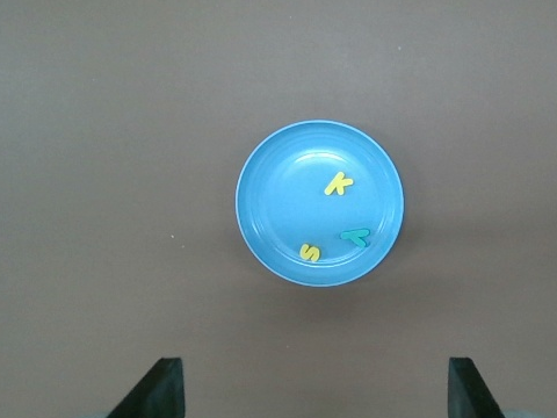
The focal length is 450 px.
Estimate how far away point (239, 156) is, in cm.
54.6
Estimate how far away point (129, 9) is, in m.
0.526
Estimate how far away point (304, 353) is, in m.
0.578
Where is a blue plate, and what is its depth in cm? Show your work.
Pixel: (320, 195)
Edges: (236, 203), (403, 203)
Span in pixels = 403 - 236 = 167 px
Real span ≈ 19.7 cm
Distance from the camera = focal length * real span / span in pixels = 450 * 19.7 / 167 = 53.1 cm
